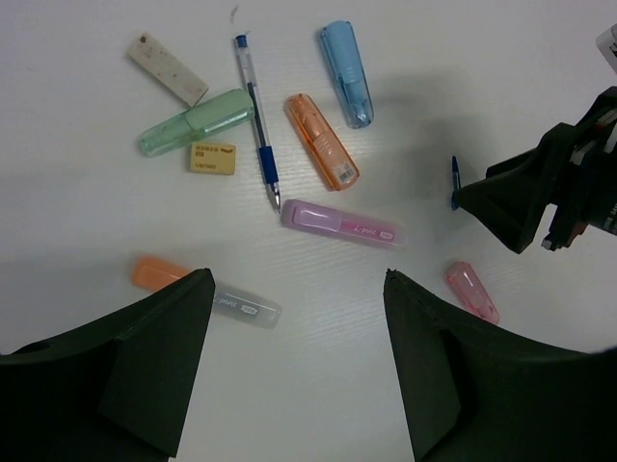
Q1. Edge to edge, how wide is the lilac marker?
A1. roughly 21 mm

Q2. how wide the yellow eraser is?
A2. roughly 21 mm

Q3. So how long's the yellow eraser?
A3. roughly 31 mm

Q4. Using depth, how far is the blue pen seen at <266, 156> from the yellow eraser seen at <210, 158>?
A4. roughly 43 mm

